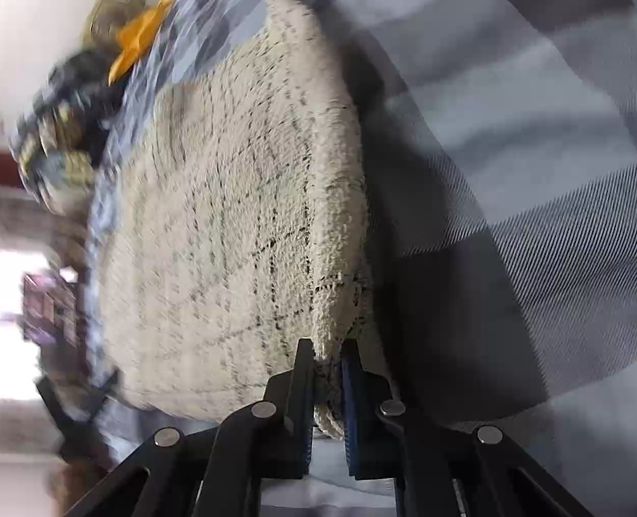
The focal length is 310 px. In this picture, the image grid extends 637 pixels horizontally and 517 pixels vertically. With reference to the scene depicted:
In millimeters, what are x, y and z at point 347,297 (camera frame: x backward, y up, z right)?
(-114, -14, 10)

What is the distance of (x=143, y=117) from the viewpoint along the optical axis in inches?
18.64

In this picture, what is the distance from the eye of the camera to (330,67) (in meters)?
0.147

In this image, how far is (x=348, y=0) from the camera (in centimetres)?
16.7

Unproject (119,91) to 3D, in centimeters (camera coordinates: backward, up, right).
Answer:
(-75.9, 54.3, -64.1)

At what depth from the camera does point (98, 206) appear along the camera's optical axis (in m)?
0.707

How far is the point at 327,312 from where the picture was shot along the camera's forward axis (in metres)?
0.113

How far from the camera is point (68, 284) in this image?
220.4 cm

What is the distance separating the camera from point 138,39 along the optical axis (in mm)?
595

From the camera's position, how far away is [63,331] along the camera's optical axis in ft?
6.469

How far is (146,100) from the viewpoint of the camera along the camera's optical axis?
486 mm

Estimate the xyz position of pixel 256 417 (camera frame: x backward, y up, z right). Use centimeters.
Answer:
(-7.5, -4.2, -1.7)
